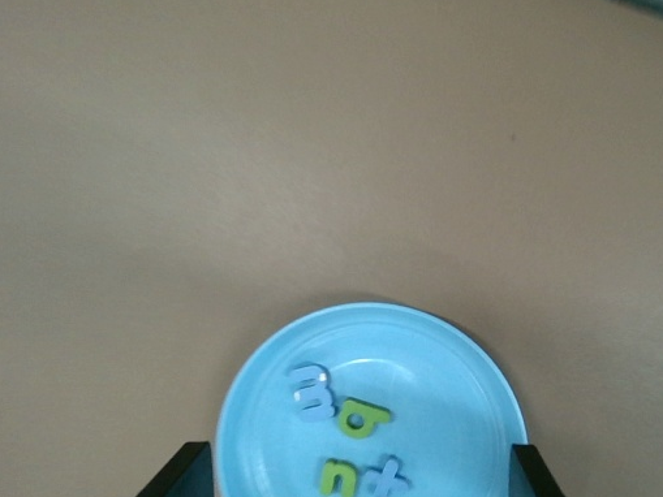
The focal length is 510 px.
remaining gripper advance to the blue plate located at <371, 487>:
6.6 inches
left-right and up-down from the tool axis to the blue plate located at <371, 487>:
left 0.2 inches; down 3.6 inches
